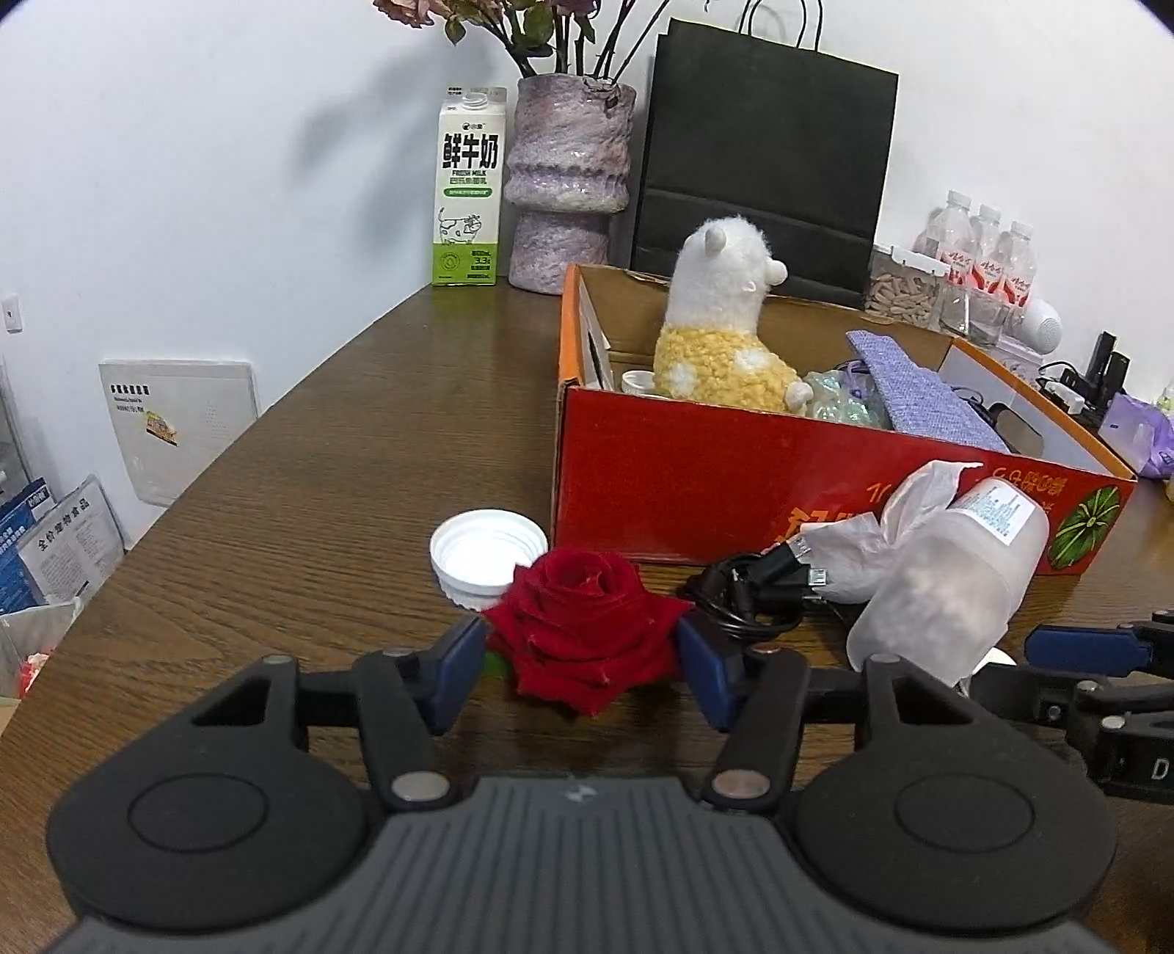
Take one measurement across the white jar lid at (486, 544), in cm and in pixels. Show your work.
Real size ≈ 4.0 cm
Edges: (441, 590), (517, 513)
Size in pixels = sqrt((517 - 441)^2 + (590 - 513)^2) = 108 px
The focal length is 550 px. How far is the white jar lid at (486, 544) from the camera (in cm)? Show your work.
Depth = focal length * real size / size in pixels = 550 * 4.0 / 108 = 20.4 cm
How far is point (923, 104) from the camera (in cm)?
47.2
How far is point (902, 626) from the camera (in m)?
0.151
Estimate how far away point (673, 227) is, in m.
0.515
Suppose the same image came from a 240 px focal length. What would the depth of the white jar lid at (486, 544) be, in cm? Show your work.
Depth = focal length * real size / size in pixels = 240 * 4.0 / 108 = 8.9 cm
